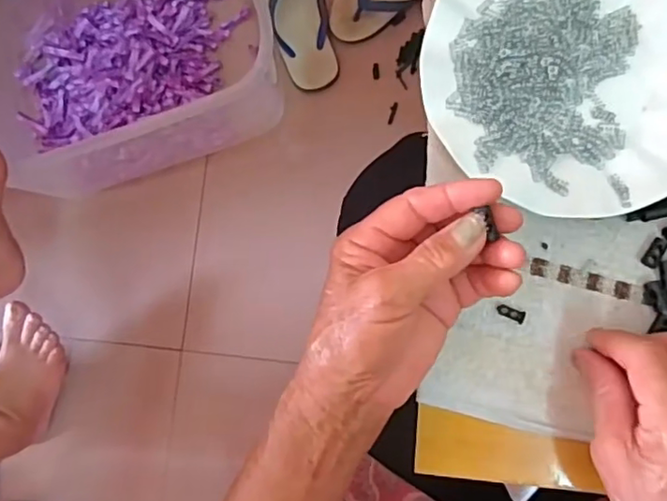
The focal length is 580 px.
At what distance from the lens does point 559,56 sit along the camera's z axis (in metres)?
0.36

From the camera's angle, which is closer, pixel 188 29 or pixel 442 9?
pixel 442 9

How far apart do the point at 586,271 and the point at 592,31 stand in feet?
0.50

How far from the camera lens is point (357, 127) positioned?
2.997 ft

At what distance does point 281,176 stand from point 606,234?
62.4 cm

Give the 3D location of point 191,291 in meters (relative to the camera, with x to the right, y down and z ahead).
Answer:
(-0.216, 0.060, 0.905)

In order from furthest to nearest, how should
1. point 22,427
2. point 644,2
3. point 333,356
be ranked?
point 22,427 → point 644,2 → point 333,356

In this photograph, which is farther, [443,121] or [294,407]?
[443,121]

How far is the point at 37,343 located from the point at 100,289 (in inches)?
4.81

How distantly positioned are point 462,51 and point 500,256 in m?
0.15

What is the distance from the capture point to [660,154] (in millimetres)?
346

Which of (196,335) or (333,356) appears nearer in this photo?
(333,356)

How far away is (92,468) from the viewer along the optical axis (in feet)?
2.87

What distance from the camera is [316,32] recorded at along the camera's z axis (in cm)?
88.1

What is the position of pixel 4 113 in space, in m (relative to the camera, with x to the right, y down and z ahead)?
(-0.588, -0.247, 1.037)

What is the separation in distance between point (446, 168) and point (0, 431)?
2.371ft

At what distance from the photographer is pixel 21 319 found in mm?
814

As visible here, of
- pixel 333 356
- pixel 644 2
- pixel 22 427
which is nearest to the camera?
pixel 333 356

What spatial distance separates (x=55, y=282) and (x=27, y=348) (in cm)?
12.7

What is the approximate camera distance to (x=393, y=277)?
28.3 cm

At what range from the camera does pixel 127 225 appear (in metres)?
0.92

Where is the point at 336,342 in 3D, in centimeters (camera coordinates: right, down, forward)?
(0.2, 4.4, 29.2)

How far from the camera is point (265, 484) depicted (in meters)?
0.31
